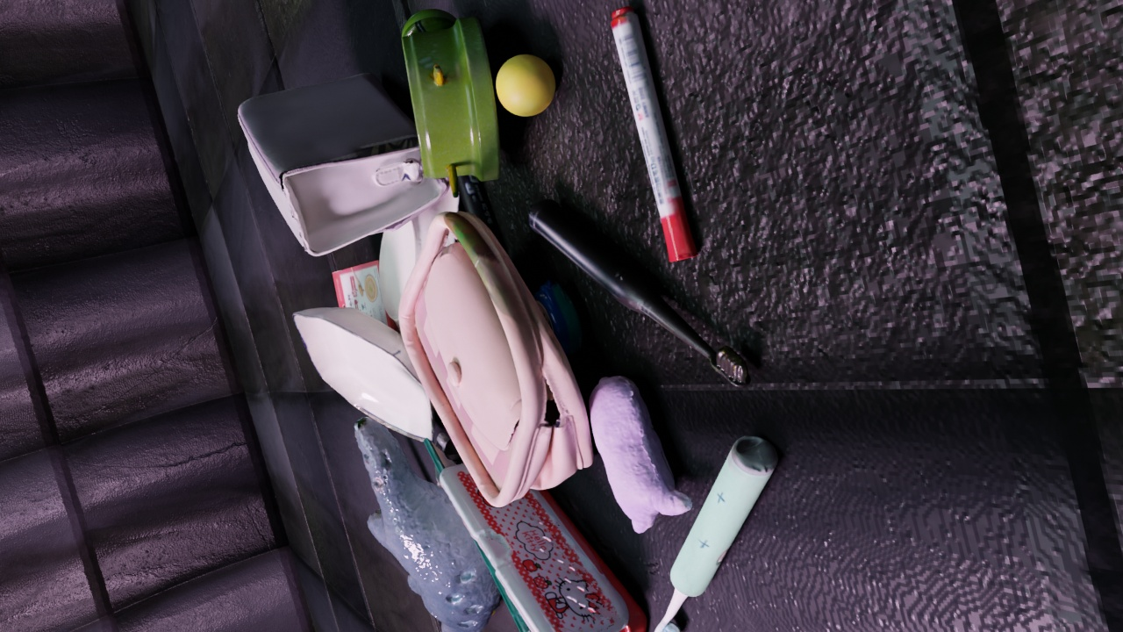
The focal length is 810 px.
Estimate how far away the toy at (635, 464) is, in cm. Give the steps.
Opposite edges: (601, 378), (667, 515)
True span: about 10.3 cm
Apparent span = sqrt((667 - 601)^2 + (515 - 378)^2) = 152 px
Distance from the camera = focal length * true span / apparent span = 810 * 10.3 / 152 = 54.9 cm
